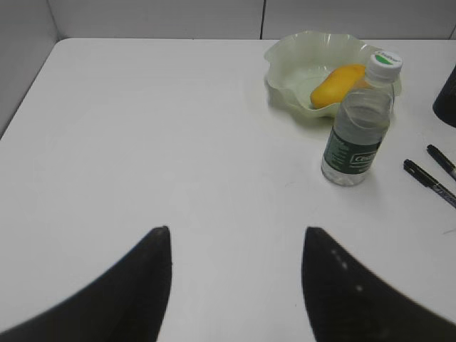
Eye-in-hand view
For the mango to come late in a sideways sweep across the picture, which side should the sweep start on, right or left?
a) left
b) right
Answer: a) left
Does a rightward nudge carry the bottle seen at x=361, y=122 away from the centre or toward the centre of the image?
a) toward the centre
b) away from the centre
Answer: b) away from the centre
